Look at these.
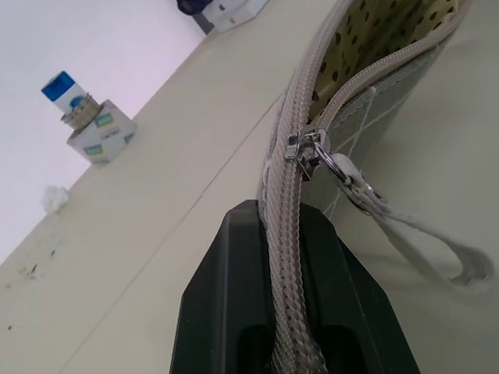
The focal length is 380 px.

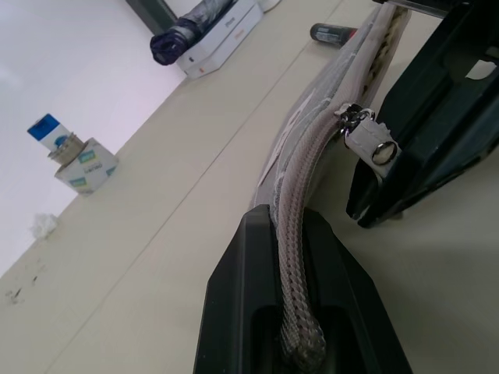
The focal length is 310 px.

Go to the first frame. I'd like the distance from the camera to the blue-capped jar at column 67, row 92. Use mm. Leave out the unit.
504
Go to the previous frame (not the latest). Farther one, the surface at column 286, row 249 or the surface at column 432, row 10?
surface at column 432, row 10
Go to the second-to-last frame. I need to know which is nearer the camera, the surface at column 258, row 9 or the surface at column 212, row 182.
surface at column 212, row 182
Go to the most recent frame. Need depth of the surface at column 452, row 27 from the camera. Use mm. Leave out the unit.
93
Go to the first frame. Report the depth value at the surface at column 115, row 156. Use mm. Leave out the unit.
546
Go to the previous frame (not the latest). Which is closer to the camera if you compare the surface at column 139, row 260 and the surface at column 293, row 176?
surface at column 293, row 176
